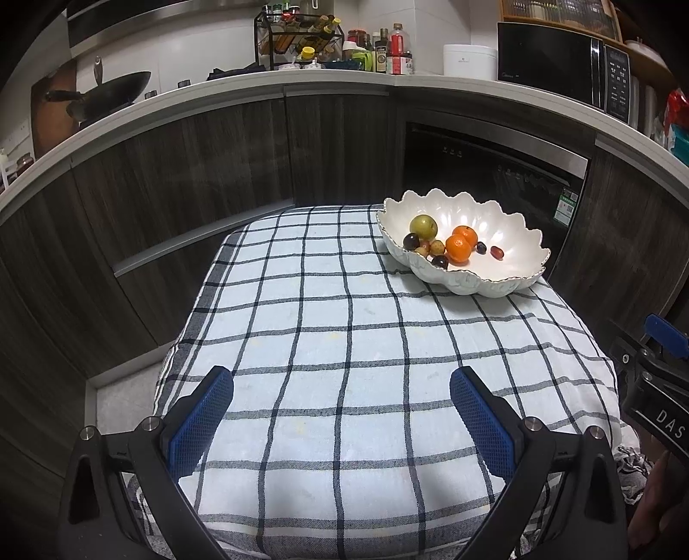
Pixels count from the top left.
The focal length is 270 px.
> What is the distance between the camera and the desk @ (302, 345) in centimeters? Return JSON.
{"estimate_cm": 29.1}
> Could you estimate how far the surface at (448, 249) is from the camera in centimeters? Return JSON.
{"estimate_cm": 38.1}
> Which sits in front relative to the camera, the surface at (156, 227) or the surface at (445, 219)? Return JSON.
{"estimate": "surface at (445, 219)"}
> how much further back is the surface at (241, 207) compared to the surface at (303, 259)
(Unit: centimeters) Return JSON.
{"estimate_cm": 26.4}
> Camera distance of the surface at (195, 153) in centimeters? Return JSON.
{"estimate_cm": 51.8}
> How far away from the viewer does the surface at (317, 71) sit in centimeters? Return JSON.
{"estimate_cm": 51.9}
